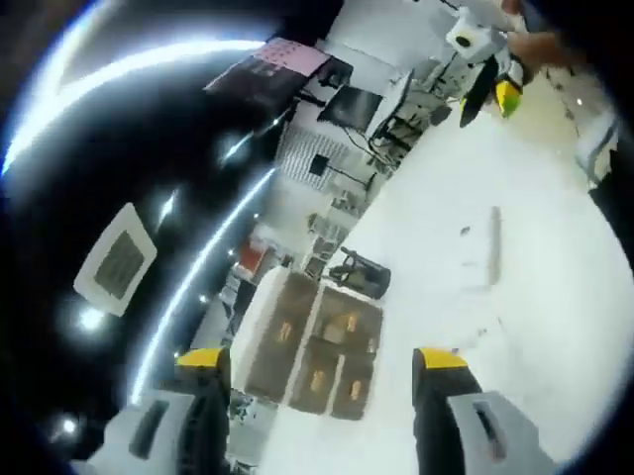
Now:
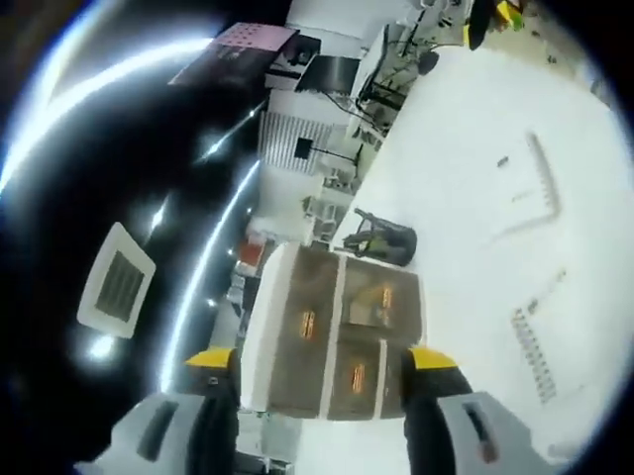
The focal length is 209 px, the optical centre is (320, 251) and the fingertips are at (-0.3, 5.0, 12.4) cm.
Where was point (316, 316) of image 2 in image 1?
[294, 329]
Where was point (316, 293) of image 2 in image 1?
[297, 312]
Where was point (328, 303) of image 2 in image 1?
[303, 322]
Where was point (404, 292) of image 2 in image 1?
[368, 322]
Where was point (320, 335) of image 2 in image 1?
[292, 345]
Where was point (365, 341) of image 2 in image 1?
[327, 354]
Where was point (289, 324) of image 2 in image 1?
[271, 333]
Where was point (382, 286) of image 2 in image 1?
[350, 314]
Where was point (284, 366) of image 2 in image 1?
[262, 361]
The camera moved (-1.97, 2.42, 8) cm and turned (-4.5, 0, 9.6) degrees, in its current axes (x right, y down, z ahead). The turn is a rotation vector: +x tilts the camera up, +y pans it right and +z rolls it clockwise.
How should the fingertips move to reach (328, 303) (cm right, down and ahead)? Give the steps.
Match in image 1: (303, 322)
Lens distortion: small
Without the rotation = (303, 322) rotated by (4.5, 0, -9.6) degrees = (314, 306)
Parallax in x = 314 - 328 = -14 px
Pixels from centre = 314 - 320 = -6 px
Depth = (focal length * move right - pixels from centre * move ahead) / parallax = (209 * (-1.97) - (-6) * 8) / (-14) = (-411.73 - (-48)) / (-14) = -363.73 / (-14) = 26.0 cm
Right of the camera = (x - centre x) * depth / focal length = (328 - 320) * 26.0 / 209 = 1.0 cm
Down from the camera = (y - centre y) * depth / focal length = (303 - 251) * 26.0 / 209 = 6.5 cm
From the fingertips = (right, down, depth) - fingertips = (1.0, 6.5, 26.0) - (-0.3, 5.0, 12.4) = (1.3, 1.5, 13.6) cm
Between the fingers? no
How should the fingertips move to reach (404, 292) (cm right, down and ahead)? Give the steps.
Match in image 1: (368, 322)
Lens distortion: too large to triangulate
Depth: about 30.6 cm
Right of the camera: about 13.2 cm
Down from the camera: about 6.5 cm
From the fingertips = (right, down, depth) - fingertips = (13.2, 6.5, 30.6) - (-0.3, 5.0, 12.4) = (13.5, 1.5, 18.2) cm
Between the fingers? no
